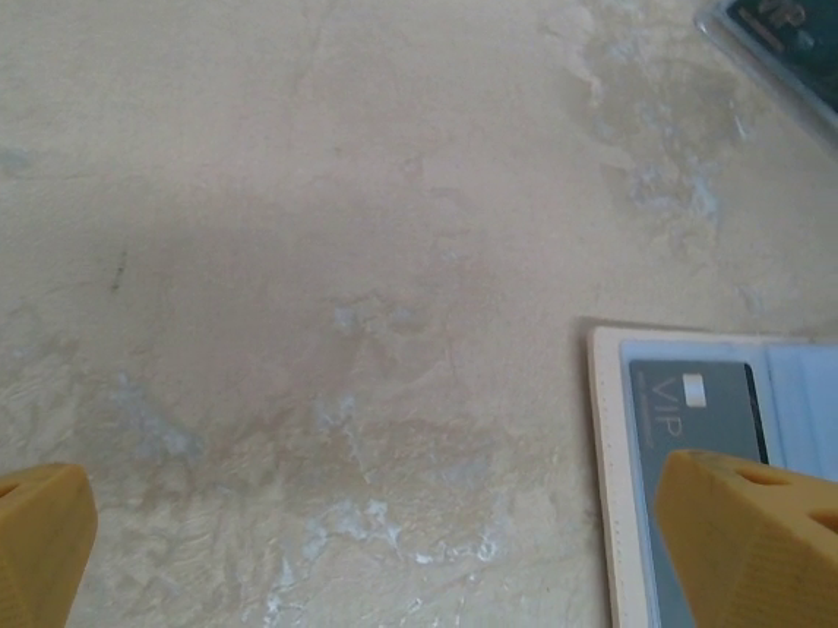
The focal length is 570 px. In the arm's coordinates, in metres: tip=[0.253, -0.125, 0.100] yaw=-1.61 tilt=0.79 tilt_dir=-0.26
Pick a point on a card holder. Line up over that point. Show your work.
Card holder: pixel (606, 480)
Where the gripper would land: (305, 468)
Offset right in the picture ~ 0.101 m
Offset up in the picture ~ -0.004 m
Picture right, in the arm's axes = (cos(yaw), sin(yaw)) = (cos(-1.61), sin(-1.61)) = (-0.039, -0.999)
Picture up, in the arm's axes = (-sin(yaw), cos(yaw)) = (0.999, -0.039)
Move = offset right * picture right + offset up * picture up = 0.101 * (-0.039, -0.999) + (-0.004) * (0.999, -0.039) = (-0.008, -0.101) m
New position = tip + move = (0.253, -0.125) + (-0.008, -0.101) = (0.245, -0.226) m
Length of the move = sqrt((-0.008)**2 + (-0.101)**2) = 0.101 m
Lined up before the move (within 0.02 m)? 0.101 >= 0.02, so no
